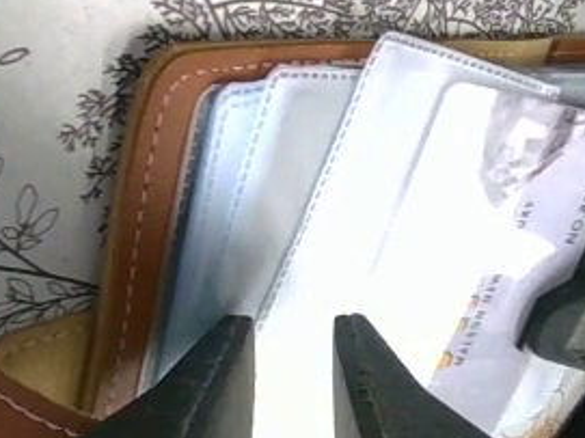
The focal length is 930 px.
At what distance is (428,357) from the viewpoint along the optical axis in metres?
0.191

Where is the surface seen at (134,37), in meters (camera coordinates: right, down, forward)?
(-0.020, -0.023, 0.119)

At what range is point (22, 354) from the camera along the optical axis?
0.127 metres

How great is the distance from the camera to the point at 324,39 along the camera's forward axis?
143 millimetres

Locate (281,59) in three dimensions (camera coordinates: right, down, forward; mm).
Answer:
(-1, -23, 132)

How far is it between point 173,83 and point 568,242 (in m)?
0.112

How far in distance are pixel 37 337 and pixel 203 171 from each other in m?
0.032

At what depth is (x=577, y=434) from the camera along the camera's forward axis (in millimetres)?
323

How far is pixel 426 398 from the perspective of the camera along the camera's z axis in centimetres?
10.4

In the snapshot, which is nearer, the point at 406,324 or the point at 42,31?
the point at 42,31

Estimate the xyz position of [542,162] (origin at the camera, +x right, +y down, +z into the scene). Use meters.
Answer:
(0.050, -0.011, 0.183)

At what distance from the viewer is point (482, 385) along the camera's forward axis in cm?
21.2

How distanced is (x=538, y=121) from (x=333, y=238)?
0.052 meters

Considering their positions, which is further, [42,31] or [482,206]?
[482,206]

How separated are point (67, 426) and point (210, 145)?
42mm

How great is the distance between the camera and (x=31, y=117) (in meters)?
0.114

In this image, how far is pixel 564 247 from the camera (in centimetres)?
20.0

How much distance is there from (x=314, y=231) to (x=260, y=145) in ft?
0.070

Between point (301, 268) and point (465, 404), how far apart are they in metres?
0.078

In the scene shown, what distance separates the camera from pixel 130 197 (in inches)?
4.87
